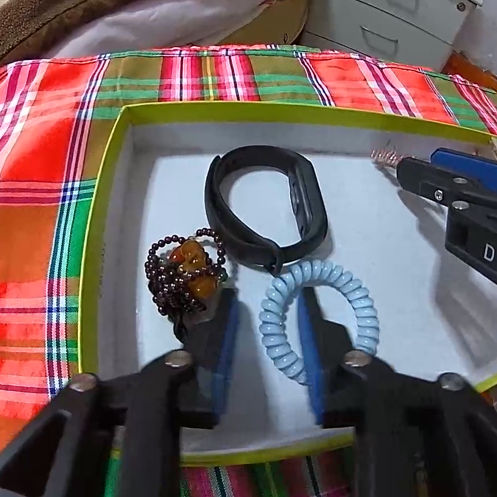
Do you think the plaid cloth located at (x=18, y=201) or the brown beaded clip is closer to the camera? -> the brown beaded clip
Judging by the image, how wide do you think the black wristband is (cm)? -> 5.2cm
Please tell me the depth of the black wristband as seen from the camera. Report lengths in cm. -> 12.9cm
